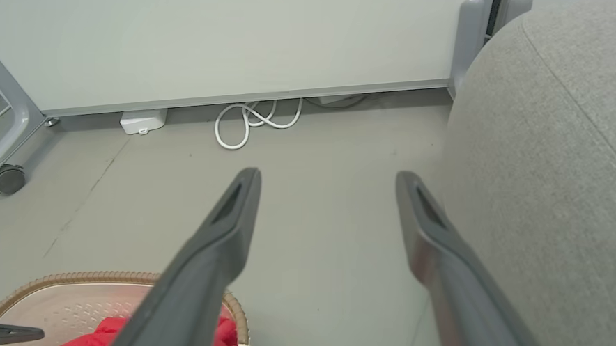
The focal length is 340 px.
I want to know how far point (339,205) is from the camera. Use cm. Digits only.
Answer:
59.7
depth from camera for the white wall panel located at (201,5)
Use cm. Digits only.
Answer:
60.7
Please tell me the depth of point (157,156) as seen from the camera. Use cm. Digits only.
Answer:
76.1
